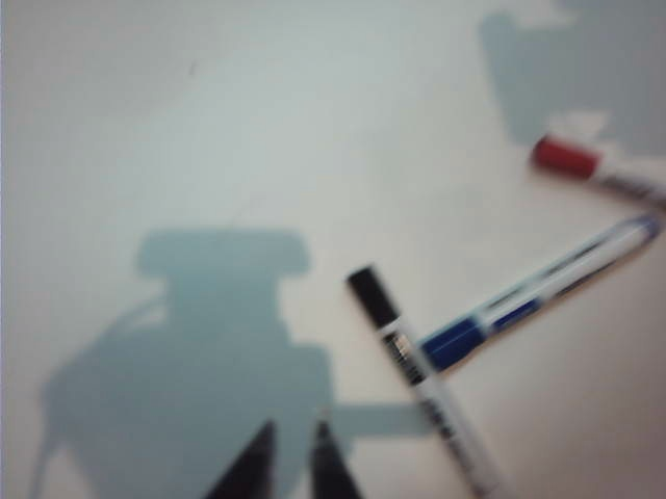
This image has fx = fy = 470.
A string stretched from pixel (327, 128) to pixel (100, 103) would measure 12.9 centimeters.
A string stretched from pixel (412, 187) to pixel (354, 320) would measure 8.1 centimeters.
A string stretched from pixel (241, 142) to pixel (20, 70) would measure 13.5 centimeters.
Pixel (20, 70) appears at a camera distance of 27.2 centimeters.
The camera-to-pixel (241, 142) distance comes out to 26.8 centimeters.
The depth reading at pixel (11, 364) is 24.3 centimeters.
